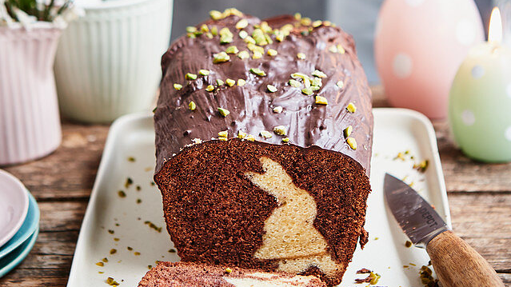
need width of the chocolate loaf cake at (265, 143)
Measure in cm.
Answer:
Approximately 11.7 cm.
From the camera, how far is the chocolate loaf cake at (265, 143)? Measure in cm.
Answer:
About 63.1 cm from the camera.
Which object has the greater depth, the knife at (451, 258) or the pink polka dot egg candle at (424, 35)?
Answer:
My answer is the pink polka dot egg candle.
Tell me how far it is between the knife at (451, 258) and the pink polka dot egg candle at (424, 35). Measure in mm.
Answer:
~214 mm
